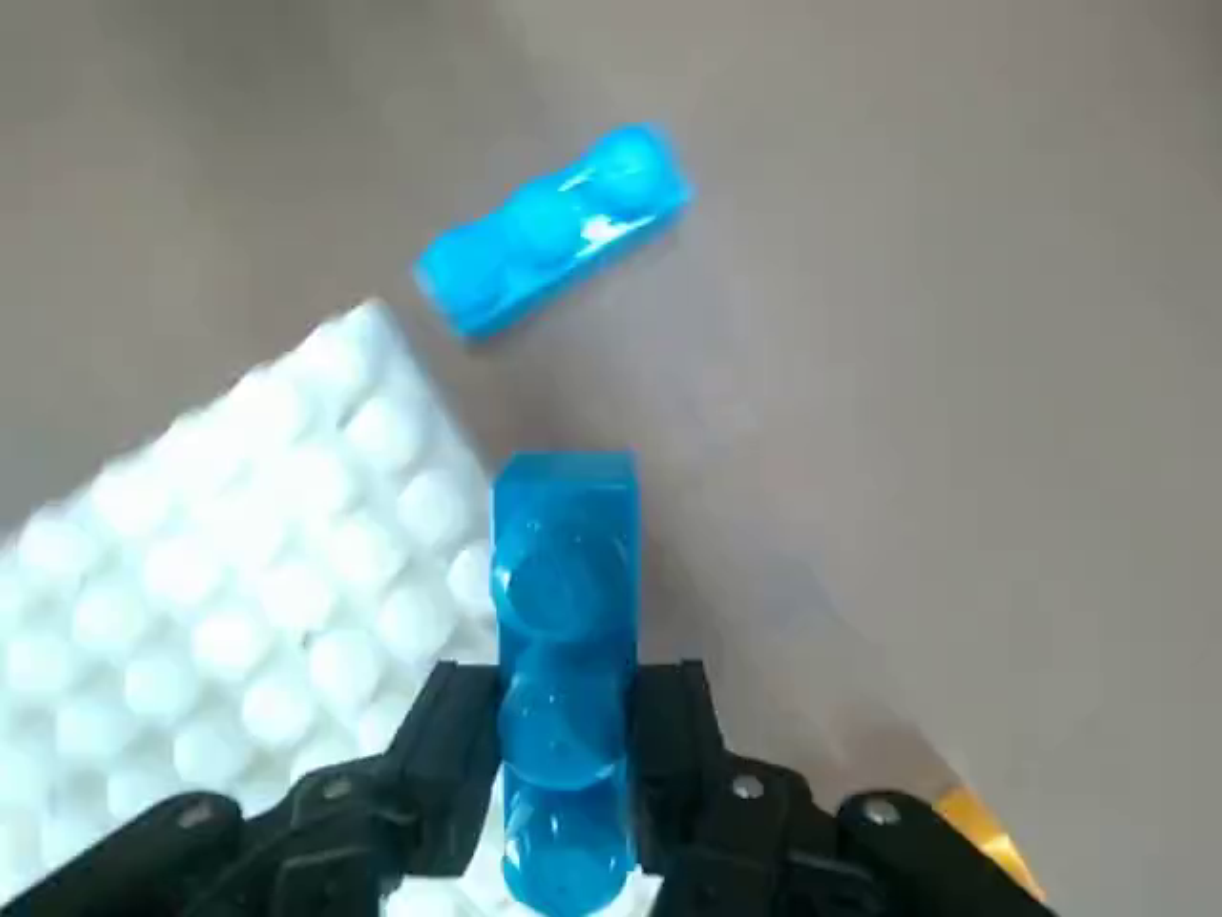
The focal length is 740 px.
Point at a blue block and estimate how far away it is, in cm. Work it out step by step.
Pixel: (485, 276)
Endpoints: (436, 304), (673, 159)
Size in the image = √((673 - 436)² + (304 - 159)²) = 278 px
Actual size ≈ 9.2 cm
Depth = focal length · actual size / size in the image = 740 · 9.2 / 278 = 24.5 cm
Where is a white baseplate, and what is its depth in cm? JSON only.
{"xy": [231, 612], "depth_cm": 27.4}
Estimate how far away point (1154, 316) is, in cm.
29.8
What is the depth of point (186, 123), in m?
0.29
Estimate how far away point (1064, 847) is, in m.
0.32
